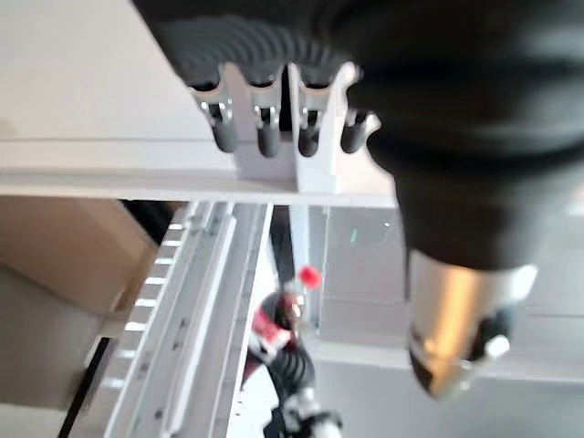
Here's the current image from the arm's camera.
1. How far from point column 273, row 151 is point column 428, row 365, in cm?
14.2 cm.
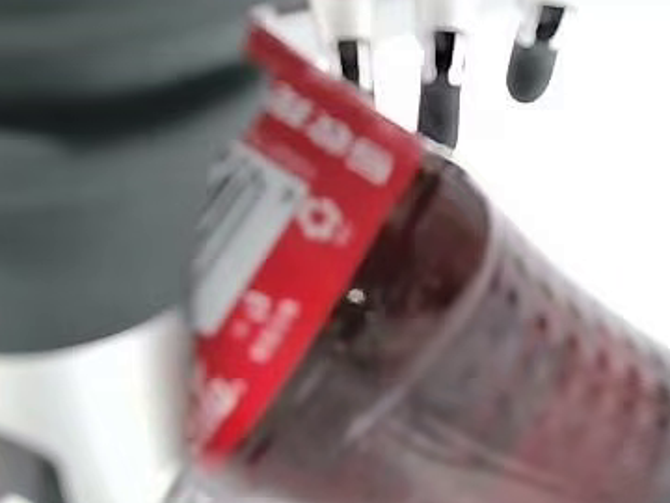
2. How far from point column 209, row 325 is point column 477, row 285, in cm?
4.3 cm.
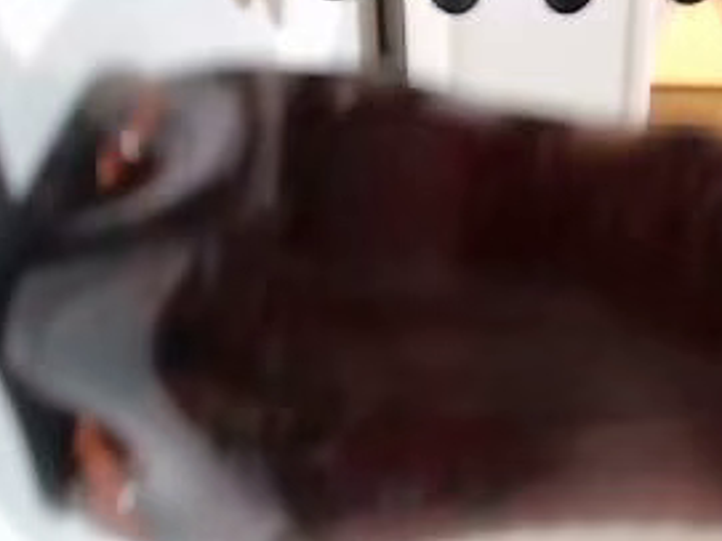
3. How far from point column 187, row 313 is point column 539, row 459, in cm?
6.0 cm.
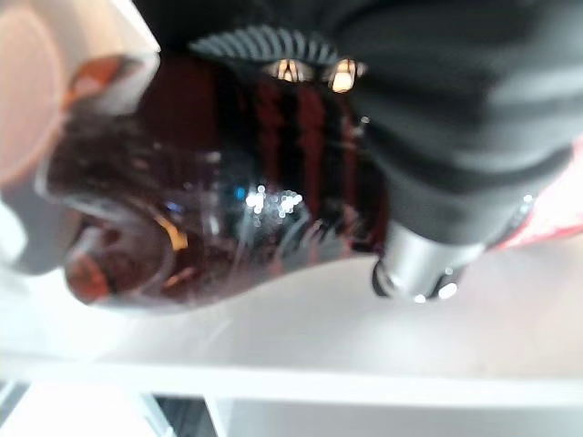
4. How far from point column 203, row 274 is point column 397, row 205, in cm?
6.6 cm.
